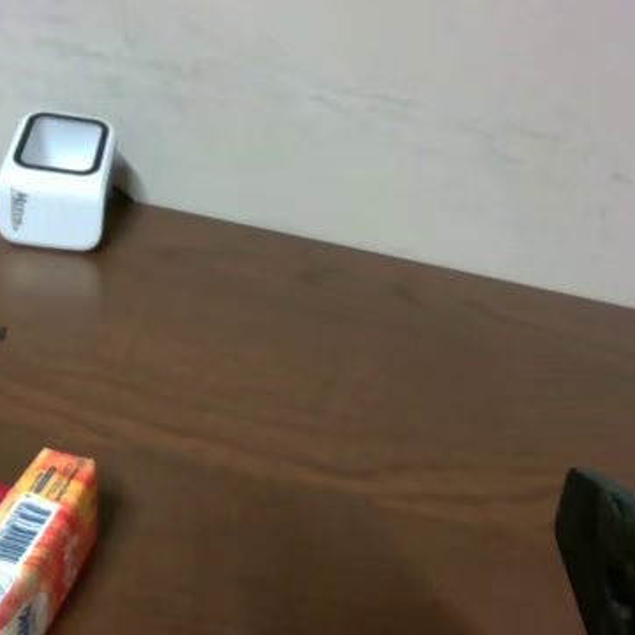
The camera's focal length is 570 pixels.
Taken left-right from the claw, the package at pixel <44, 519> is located 8 centimetres to the left.
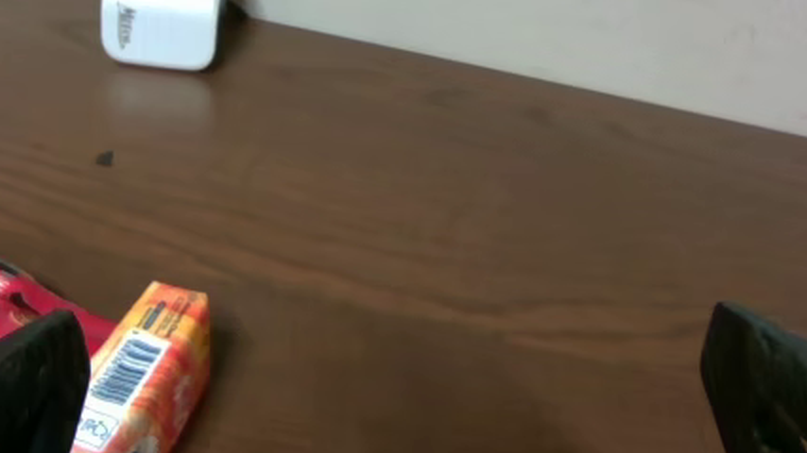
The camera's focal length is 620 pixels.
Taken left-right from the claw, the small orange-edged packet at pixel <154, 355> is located 8 centimetres to the left.
